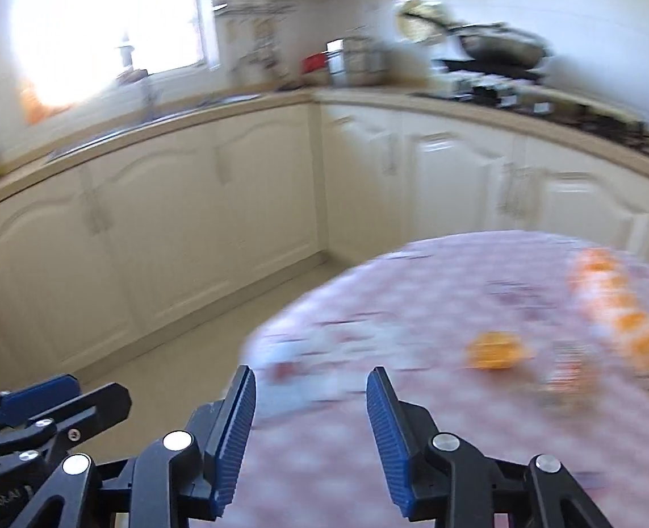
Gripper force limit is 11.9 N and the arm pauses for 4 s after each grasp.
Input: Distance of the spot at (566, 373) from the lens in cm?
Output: around 20 cm
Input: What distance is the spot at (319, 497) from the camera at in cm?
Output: around 15 cm
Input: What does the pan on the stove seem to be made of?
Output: Metal
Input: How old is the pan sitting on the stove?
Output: I can't tell the pan's age from a photo.
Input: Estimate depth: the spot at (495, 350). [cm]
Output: around 22 cm
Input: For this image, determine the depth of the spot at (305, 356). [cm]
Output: around 23 cm
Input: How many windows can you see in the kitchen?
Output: One
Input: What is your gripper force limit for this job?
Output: 11.9 N
